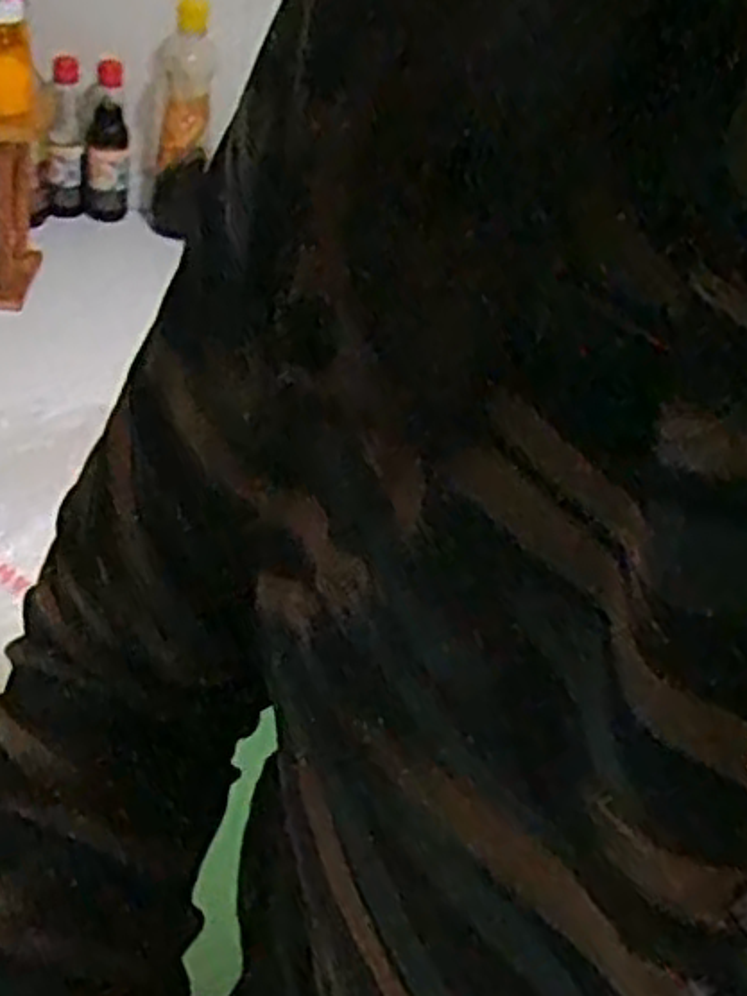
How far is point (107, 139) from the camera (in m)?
1.260
